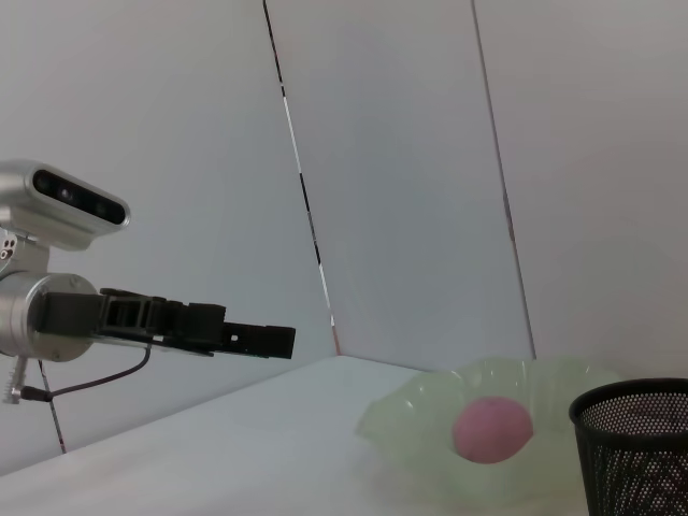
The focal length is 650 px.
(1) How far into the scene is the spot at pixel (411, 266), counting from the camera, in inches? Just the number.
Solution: 31.6
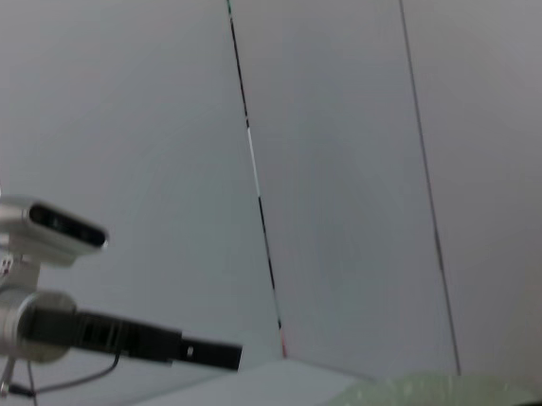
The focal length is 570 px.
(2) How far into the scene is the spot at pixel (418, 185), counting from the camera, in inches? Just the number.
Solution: 26.7
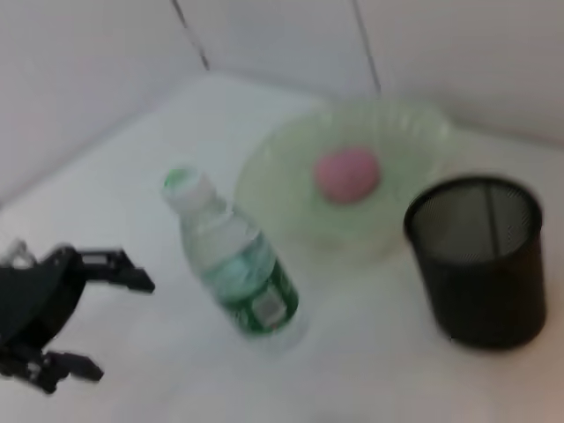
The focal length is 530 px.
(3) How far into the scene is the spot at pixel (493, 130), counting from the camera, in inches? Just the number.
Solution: 21.3
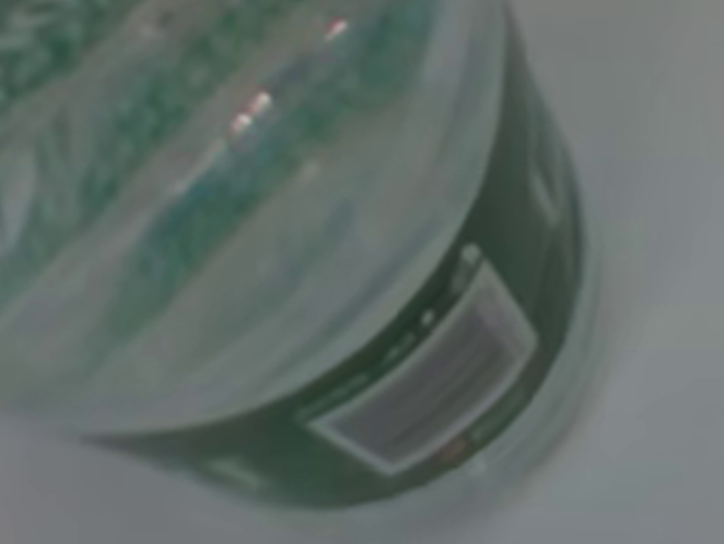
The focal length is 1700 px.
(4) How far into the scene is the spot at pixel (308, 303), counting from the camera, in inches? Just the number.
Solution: 5.0
